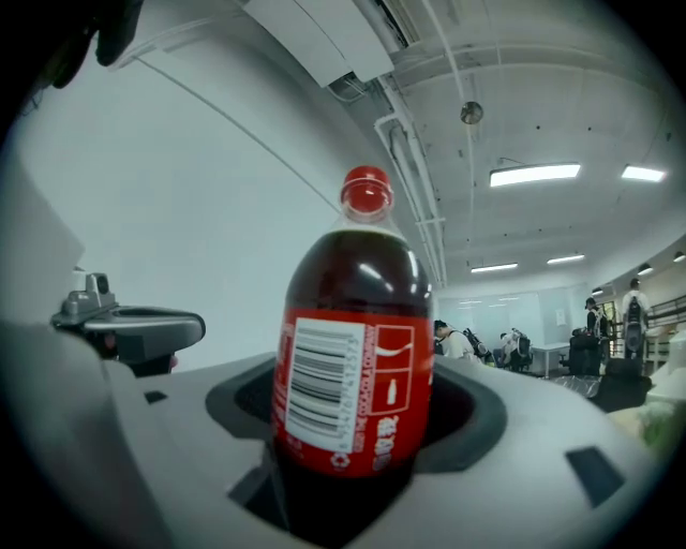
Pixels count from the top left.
**Question:** What's the camera-distance offset of point (442, 186) beyond the bottle near (359, 353)?
[A] 18.4 in
[B] 40.0 in
[C] 86.8 in
[D] 8.5 in
**Answer:** C

**Question:** What's the camera-distance offset of point (441, 256) beyond point (470, 190)?
[A] 10.0 in
[B] 25.2 in
[C] 15.9 in
[D] 6.3 in
**Answer:** B

**Question:** What's the camera depth reading for point (221, 180)?
[A] 18.2 in
[B] 8.9 in
**Answer:** A

**Question:** The bottle near (359, 353) and point (221, 180): distance?
[A] 14.1 in
[B] 28.3 in
**Answer:** B

**Question:** How much distance separates the camera from point (257, 325)?
[A] 21.8 in
[B] 47.6 in
[C] 104.2 in
**Answer:** A

**Question:** I want to know how far point (241, 144) is from the camera.
[A] 20.3 in
[B] 12.1 in
**Answer:** A

**Question:** What's the distance from my viewpoint to point (228, 238)?
[A] 69.2 in
[B] 130.8 in
[C] 36.7 in
[D] 19.4 in
**Answer:** D

